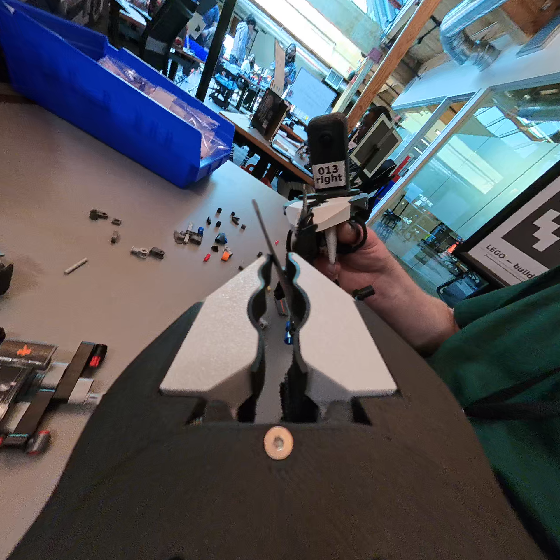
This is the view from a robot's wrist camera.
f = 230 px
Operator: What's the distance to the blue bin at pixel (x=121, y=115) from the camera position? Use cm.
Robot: It's roughly 34.8 centimetres from the lens.
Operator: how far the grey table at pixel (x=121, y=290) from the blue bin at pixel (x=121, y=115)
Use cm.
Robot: Roughly 29.7 centimetres in a straight line.
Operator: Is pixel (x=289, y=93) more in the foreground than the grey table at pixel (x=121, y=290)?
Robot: no
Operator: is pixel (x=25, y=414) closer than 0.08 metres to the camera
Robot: no
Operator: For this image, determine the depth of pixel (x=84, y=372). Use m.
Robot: The depth is 0.165 metres.
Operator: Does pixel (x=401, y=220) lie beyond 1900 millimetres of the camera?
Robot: yes
